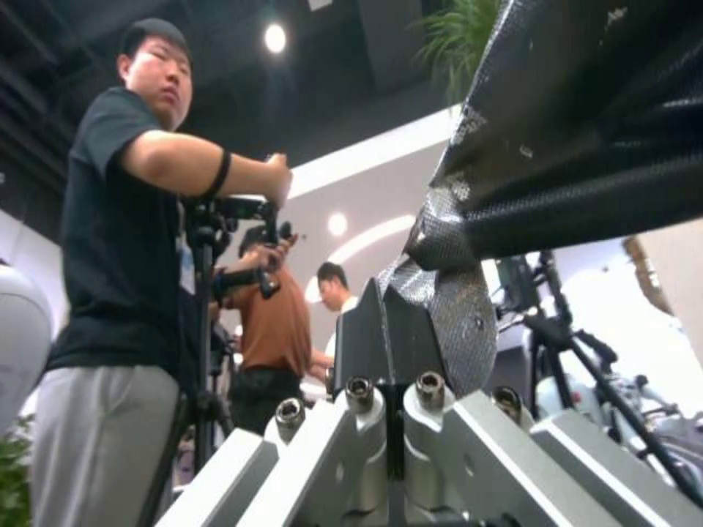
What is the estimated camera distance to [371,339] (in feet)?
0.39

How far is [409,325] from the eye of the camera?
4.78 inches

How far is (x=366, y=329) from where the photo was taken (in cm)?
12.3
